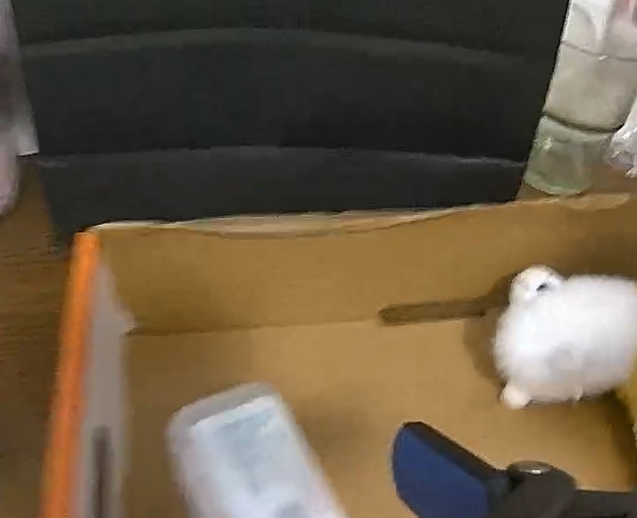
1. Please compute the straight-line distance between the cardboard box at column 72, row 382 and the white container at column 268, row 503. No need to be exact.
Around 8 cm.
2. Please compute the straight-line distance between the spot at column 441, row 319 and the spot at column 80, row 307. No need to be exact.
Around 18 cm.
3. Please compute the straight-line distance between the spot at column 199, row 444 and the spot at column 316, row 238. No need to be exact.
Around 11 cm.
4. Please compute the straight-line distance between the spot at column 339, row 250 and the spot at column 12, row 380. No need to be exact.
Around 17 cm.
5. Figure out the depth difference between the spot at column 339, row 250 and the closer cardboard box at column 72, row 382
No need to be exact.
Around 8 cm.
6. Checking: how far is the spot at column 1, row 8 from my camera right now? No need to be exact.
Around 31 cm.
